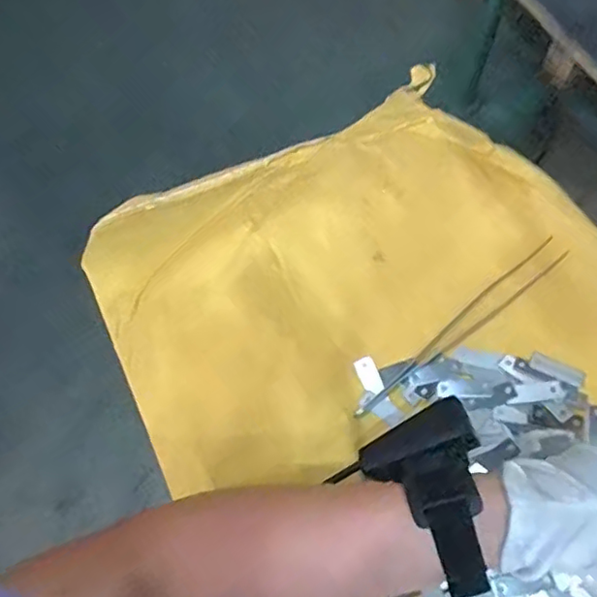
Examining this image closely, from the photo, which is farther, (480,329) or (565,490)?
(480,329)

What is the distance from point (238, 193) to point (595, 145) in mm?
1053

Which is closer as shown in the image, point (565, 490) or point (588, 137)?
point (565, 490)

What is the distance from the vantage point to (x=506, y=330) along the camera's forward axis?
40.4 cm

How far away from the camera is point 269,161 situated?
483 millimetres

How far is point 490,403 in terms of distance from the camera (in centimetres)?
38.8

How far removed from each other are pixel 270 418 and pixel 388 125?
0.810ft

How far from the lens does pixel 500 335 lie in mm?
403

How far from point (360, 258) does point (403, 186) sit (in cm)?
6.4

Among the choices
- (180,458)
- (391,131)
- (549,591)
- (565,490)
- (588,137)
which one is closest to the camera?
(565,490)

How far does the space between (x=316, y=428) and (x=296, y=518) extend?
3.37 inches

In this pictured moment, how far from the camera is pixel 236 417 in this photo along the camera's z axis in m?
0.393

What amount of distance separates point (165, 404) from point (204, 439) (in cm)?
3.9

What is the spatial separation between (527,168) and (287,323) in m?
0.218

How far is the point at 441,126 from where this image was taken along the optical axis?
446 mm

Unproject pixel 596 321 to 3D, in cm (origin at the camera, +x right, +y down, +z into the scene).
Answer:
(20.5, 1.6, 40.2)

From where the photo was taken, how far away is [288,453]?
1.257 feet

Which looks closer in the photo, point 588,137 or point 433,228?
point 433,228

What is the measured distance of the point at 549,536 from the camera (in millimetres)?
286

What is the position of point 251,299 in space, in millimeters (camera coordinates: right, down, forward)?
(-33, 1, 413)

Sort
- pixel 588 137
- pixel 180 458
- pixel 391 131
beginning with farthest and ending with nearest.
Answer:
pixel 588 137 > pixel 391 131 > pixel 180 458

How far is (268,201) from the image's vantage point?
0.434 metres

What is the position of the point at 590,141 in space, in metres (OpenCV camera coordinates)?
(0.620, -0.333, 1.228)
